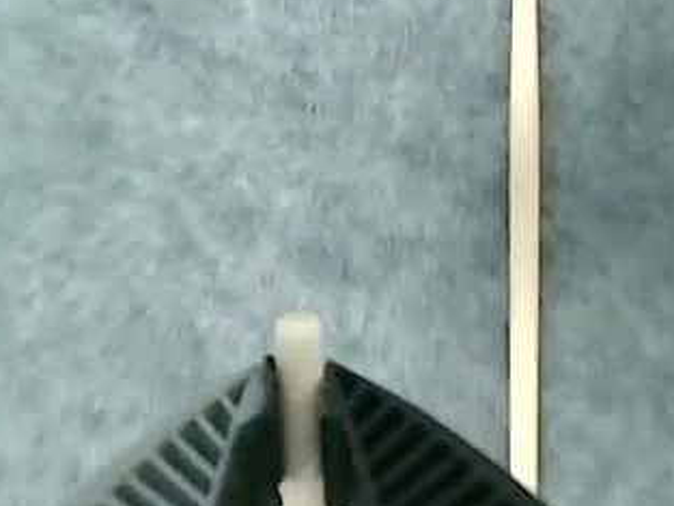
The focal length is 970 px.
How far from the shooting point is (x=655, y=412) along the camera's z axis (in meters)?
0.199

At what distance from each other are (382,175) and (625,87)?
0.166 ft

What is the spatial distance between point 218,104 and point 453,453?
103mm

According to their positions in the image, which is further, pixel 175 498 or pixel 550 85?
pixel 550 85

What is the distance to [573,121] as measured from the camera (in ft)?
0.624

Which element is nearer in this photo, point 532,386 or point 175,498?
point 175,498

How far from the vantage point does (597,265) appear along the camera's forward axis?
0.638ft

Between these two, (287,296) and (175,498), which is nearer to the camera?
(175,498)

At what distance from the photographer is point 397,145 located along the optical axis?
0.192 metres

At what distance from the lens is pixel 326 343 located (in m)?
0.198

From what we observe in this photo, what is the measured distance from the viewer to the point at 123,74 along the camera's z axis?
191 mm

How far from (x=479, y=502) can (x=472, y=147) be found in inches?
4.04

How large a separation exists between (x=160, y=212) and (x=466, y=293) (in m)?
0.063

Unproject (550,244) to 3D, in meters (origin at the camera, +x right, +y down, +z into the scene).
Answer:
(0.043, -0.002, 0.194)

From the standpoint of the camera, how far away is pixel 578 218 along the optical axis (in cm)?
19.3

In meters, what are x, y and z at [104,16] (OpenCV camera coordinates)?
(-0.044, -0.045, 0.190)

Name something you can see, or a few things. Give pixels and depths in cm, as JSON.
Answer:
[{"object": "grey carpet", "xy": [22, 18], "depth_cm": 19.0}]

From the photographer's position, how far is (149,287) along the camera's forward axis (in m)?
0.197
